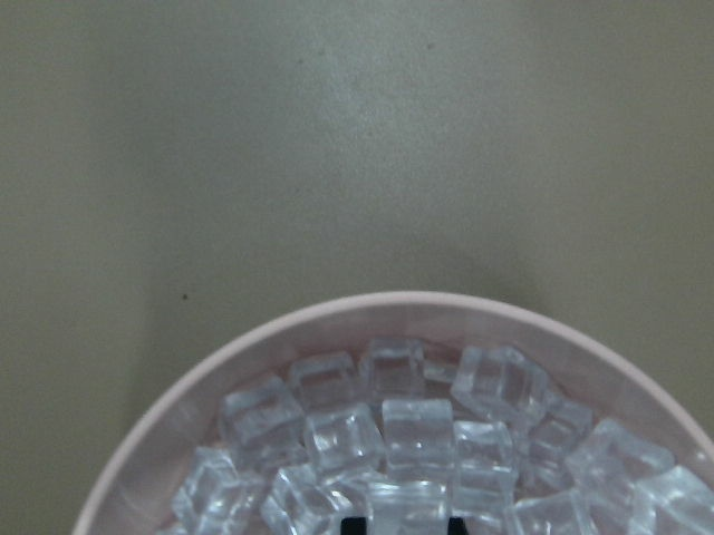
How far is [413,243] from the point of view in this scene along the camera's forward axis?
0.251m

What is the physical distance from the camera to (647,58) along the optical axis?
263 mm

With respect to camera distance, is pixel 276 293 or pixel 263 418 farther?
pixel 276 293

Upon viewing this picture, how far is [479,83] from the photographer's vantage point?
262mm

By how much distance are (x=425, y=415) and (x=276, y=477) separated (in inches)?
2.16

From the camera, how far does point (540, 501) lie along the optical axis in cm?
17.5

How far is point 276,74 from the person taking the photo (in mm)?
264

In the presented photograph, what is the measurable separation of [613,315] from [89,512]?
22.5 cm

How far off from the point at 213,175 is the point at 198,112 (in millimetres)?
35

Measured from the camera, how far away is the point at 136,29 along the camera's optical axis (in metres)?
0.269

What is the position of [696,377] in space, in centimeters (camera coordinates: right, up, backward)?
(15.8, -5.2, -24.0)

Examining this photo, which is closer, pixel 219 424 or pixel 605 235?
pixel 219 424

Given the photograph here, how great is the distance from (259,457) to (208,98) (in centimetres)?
18.0

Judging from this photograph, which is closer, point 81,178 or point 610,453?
point 610,453

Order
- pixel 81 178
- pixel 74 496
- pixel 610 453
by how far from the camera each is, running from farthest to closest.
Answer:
pixel 81 178
pixel 74 496
pixel 610 453

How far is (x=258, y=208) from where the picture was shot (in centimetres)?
25.4

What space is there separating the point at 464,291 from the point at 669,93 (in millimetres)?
147

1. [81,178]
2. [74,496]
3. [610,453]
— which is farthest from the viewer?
[81,178]

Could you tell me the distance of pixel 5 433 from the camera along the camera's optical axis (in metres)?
0.241

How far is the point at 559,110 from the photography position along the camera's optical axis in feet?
0.850

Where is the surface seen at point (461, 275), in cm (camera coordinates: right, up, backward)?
(4.9, -0.5, -24.8)

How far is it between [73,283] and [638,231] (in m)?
0.276

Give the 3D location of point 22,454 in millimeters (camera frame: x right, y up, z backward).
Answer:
(-157, -88, -239)
